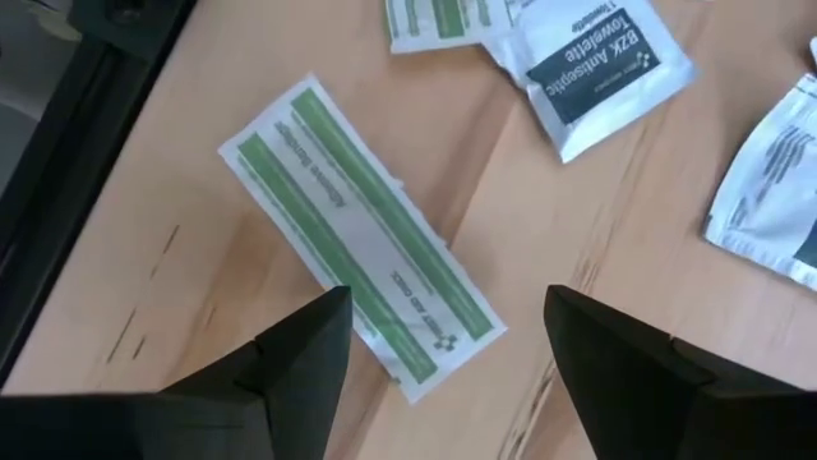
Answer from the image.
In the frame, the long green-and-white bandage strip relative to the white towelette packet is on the left.
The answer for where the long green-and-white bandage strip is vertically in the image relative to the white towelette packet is down.
